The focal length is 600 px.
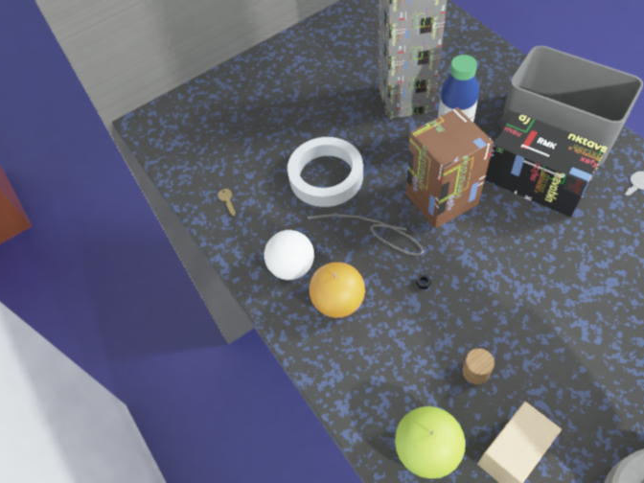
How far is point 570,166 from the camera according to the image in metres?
0.730

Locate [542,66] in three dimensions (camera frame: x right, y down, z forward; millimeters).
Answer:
(310, -245, 849)

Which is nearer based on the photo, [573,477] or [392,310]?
[573,477]

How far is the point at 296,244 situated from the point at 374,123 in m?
0.268

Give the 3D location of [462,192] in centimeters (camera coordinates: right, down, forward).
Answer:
(17.4, -6.1, 74.7)

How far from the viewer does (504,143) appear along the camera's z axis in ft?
2.482

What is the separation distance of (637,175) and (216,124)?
0.596 m

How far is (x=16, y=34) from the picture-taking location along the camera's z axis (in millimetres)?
2512

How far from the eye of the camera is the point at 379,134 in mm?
877

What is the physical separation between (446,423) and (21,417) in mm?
603

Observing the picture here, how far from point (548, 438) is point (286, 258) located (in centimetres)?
33.9

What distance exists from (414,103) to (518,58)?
200 mm

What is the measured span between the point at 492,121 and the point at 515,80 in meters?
0.076

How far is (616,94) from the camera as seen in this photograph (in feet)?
2.680

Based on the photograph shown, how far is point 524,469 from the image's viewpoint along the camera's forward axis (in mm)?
574

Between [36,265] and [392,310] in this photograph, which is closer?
[392,310]

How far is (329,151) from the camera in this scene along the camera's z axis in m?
0.857

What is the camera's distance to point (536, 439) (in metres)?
0.587

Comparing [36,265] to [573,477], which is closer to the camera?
[573,477]

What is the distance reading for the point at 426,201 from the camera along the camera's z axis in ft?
2.515

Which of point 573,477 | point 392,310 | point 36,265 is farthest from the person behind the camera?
point 36,265

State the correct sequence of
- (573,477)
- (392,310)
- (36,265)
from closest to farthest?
(573,477), (392,310), (36,265)

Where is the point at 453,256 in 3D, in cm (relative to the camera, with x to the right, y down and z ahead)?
(16.6, 1.9, 76.2)
